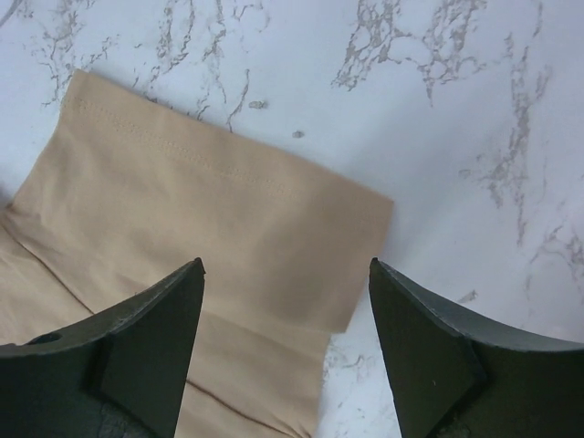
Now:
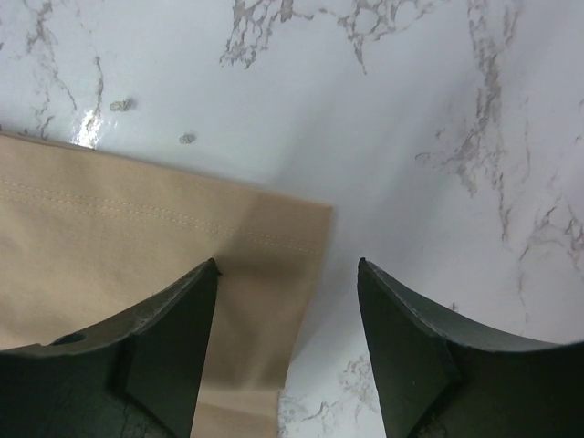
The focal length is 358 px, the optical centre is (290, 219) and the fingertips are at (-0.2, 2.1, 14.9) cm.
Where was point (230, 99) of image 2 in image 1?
[333, 110]
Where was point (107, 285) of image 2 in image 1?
[220, 233]
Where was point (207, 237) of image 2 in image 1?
[299, 207]
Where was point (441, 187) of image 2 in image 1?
[475, 198]
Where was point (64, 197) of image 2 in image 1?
[208, 163]
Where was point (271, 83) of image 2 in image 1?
[364, 103]
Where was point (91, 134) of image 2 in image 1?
[232, 121]
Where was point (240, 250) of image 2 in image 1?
[321, 221]
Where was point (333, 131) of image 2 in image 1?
[402, 144]
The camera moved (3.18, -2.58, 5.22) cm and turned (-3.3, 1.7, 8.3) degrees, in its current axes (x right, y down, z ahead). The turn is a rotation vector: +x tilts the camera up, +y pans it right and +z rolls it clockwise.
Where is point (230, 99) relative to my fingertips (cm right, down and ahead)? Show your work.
In image 1: (333, 110)
Lens distortion: small
Without the rotation = (333, 110) rotated by (3.3, -1.7, -8.3) degrees = (305, 83)
Disparity in x = 305 - 230 = 75 px
Pixels from centre = 305 - 290 = 15 px
Depth = (focal length * move right - pixels from centre * move ahead) / disparity = (358 * 3.18 - 15 * 5.22) / 75 = (1138.44 - 78.3) / 75 = 1060.14 / 75 = 14.1 cm
Right of the camera = (x - centre x) * depth / focal length = (230 - 290) * 14.1 / 358 = -2.4 cm
Down from the camera = (y - centre y) * depth / focal length = (99 - 219) * 14.1 / 358 = -4.7 cm
Offset = (right, down, depth) - fingertips = (-2.4, -4.7, 14.1) - (-0.2, 2.1, 14.9) = (-2.2, -6.8, -0.8) cm
Would the fingertips close on that exact spot? no
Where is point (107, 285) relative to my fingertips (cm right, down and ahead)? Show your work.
In image 1: (220, 233)
Lens distortion: small
Without the rotation = (220, 233) rotated by (3.3, -1.7, -8.3) degrees = (210, 223)
Disparity in x = 210 - 107 = 103 px
Pixels from centre = 210 - 290 = -80 px
Depth = (focal length * move right - pixels from centre * move ahead) / disparity = (358 * 3.18 - (-80) * 5.22) / 103 = (1138.44 - (-417.6)) / 103 = 1556.04 / 103 = 15.1 cm
Right of the camera = (x - centre x) * depth / focal length = (107 - 290) * 15.1 / 358 = -7.7 cm
Down from the camera = (y - centre y) * depth / focal length = (285 - 219) * 15.1 / 358 = 2.8 cm
Offset = (right, down, depth) - fingertips = (-7.7, 2.8, 15.1) - (-0.2, 2.1, 14.9) = (-7.5, 0.7, 0.2) cm
Would the fingertips close on that exact spot? no
